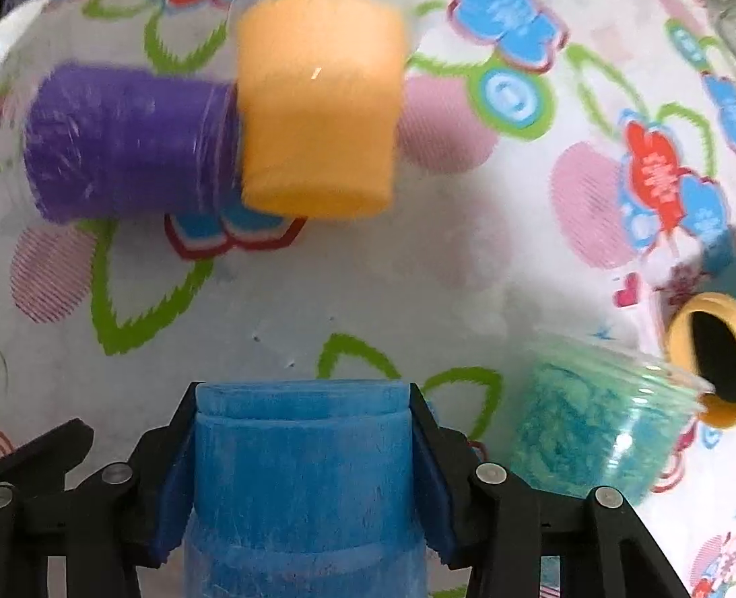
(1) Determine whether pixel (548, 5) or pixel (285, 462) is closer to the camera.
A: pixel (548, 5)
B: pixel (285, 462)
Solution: B
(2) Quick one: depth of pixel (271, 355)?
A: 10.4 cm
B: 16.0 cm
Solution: B
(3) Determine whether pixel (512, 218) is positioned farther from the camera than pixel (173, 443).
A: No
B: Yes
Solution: B
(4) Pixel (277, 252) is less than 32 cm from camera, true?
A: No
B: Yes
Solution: B
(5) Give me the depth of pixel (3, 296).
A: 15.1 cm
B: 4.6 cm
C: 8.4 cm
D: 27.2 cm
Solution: A
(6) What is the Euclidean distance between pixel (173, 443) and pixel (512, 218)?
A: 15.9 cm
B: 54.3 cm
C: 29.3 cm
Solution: A
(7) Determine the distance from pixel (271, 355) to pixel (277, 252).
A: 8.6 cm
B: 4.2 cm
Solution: B
